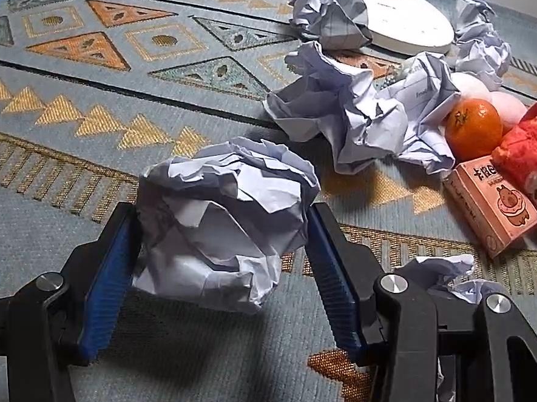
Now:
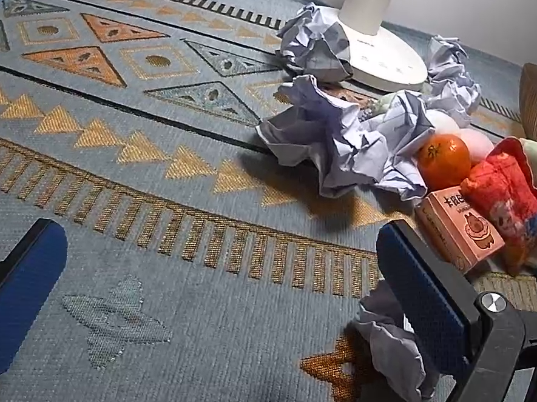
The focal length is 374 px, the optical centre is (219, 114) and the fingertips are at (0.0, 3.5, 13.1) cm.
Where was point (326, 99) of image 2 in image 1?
[334, 66]
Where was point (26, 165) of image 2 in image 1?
[26, 159]
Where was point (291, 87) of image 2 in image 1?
[296, 56]
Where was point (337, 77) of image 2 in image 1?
[356, 43]
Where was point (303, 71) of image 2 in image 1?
[313, 39]
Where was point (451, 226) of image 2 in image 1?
[481, 201]
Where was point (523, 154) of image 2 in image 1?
out of view
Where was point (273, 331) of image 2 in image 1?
[279, 325]
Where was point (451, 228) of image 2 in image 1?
[481, 203]
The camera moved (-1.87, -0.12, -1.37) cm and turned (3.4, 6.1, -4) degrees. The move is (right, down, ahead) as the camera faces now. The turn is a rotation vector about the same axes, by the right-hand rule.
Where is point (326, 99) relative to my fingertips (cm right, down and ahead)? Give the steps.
In image 1: (334, 66)
Lens distortion: small
Corrected for the turn = (334, 66) rotated by (-3.4, -6.1, 4) degrees = (293, 96)
Shift in x = 293 - 326 = -33 px
Pixels from centre = 293 - 219 = 74 px
Depth = (focal length * move right - pixels from centre * move ahead) / shift = (374 * (-1.87) - 74 * (-1.37)) / (-33) = (-699.38 - (-101.38)) / (-33) = -598 / (-33) = 18.1 cm
Right of the camera = (x - centre x) * depth / focal length = (326 - 219) * 18.1 / 374 = 5.2 cm
Down from the camera = (y - centre y) * depth / focal length = (99 - 114) * 18.1 / 374 = -0.7 cm
Offset = (right, down, depth) - fingertips = (5.2, -0.7, 18.1) - (0.0, 3.5, 13.1) = (5.2, -4.2, 5.0) cm
Is that point where the fingertips would close? no
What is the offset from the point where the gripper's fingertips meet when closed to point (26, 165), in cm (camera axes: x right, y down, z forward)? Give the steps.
In image 1: (26, 159)
Lens distortion: significant, but it mostly cancels in the depth
Corrected for the turn = (26, 159) rotated by (-3.4, -6.1, 4) degrees = (-33, 169)
Shift in x = -33 - 26 = -59 px
Pixels from centre = -33 - 219 = -252 px
Depth = (focal length * move right - pixels from centre * move ahead) / shift = (374 * (-1.87) - (-252) * (-1.37)) / (-59) = (-699.38 - 345.24) / (-59) = -1044.62 / (-59) = 17.7 cm
Right of the camera ≈ -10.2 cm
Down from the camera ≈ 2.7 cm
Offset = (right, down, depth) - fingertips = (-10.2, 2.7, 17.7) - (0.0, 3.5, 13.1) = (-10.2, -0.8, 4.6) cm
Is that point where the fingertips would close? no
